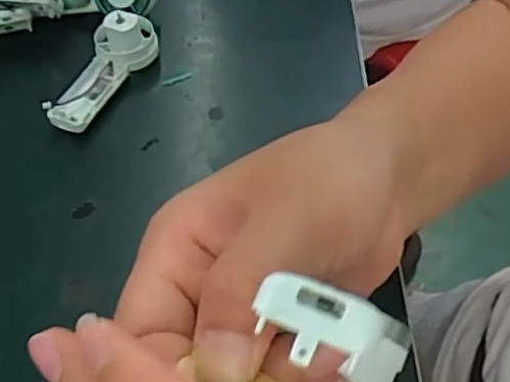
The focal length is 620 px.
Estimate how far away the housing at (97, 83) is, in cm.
38.8
